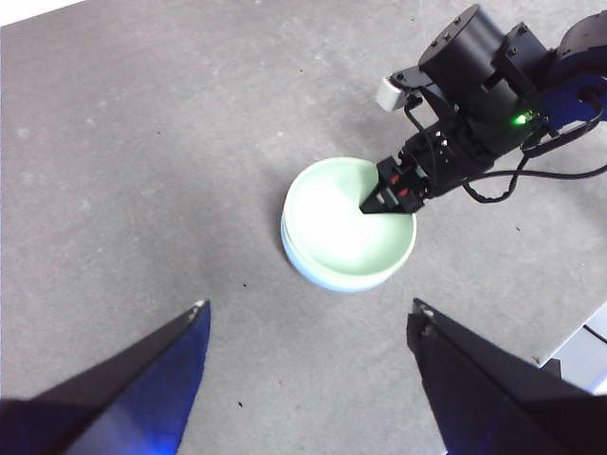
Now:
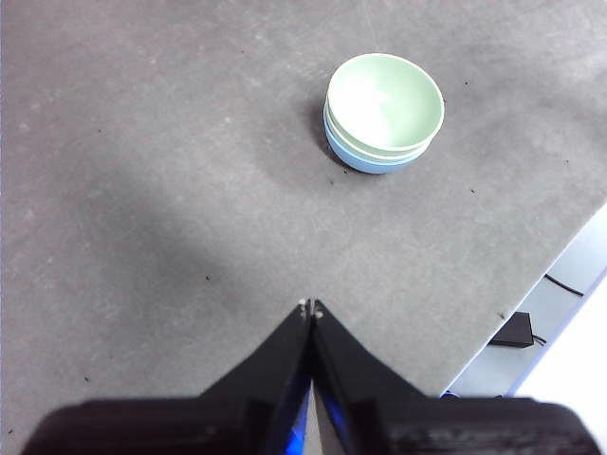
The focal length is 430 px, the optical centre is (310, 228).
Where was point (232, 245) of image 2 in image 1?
[272, 255]
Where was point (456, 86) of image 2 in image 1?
hidden
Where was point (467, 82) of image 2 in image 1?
hidden
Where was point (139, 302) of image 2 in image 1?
[178, 301]
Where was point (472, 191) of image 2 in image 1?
[518, 229]
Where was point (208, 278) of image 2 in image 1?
[245, 285]
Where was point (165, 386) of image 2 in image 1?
hidden
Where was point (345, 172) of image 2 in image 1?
hidden
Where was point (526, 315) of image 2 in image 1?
[558, 362]
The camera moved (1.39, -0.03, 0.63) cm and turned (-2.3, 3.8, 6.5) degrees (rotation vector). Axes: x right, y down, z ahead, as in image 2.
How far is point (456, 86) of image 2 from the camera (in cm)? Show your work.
Same point in image 1: hidden, so can't triangulate
Estimated depth ≈ 64.9 cm
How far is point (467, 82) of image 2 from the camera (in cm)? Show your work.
Same point in image 1: hidden, so can't triangulate
Estimated depth ≈ 65.6 cm
